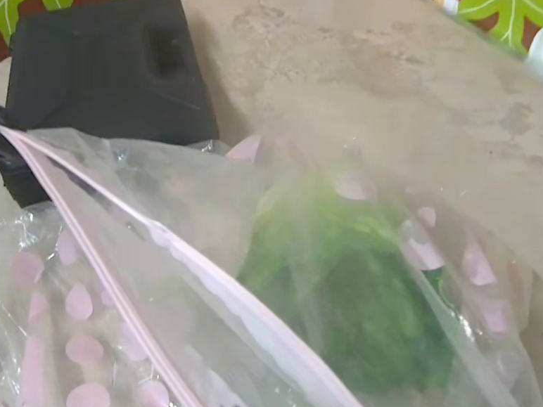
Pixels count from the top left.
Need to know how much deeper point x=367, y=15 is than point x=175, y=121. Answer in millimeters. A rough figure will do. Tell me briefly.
Relative to the camera, point x=367, y=15 is deeper than point x=175, y=121 by 213 mm.
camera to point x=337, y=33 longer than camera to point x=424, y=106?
yes
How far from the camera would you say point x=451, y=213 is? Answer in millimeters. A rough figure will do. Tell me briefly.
Relative to the camera, point x=451, y=213 sits at a depth of 427 mm.
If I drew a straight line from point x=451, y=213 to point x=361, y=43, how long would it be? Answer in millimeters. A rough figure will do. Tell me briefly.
The 3D distance between point x=451, y=213 and point x=361, y=43 comes to 245 mm.
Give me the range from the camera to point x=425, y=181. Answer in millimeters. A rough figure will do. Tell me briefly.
The camera sees point x=425, y=181 at a depth of 448 mm.
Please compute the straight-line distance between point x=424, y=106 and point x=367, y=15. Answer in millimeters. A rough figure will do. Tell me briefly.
The real-world distance between point x=424, y=106 and point x=367, y=15 is approximately 170 mm.
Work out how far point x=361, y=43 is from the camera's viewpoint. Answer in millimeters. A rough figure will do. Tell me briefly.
The distance between the lens and point x=361, y=43 is 576 mm.
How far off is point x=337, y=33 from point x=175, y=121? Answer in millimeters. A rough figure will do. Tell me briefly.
Point x=175, y=121 and point x=337, y=33 are 283 mm apart.
